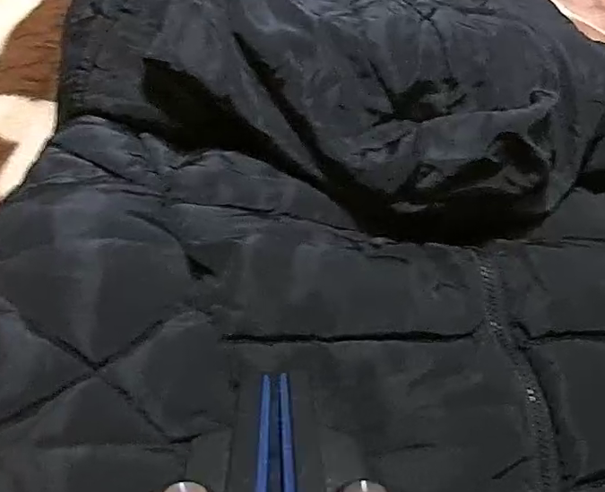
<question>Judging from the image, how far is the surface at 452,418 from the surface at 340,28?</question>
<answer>234 mm</answer>
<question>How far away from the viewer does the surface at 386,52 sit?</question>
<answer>316 mm</answer>
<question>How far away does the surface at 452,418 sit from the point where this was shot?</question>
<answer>214 mm</answer>
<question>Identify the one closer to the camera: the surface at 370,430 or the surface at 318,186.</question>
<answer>the surface at 370,430</answer>
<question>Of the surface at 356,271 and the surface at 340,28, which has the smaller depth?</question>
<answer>the surface at 356,271</answer>
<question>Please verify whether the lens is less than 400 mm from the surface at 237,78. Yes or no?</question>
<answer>yes</answer>
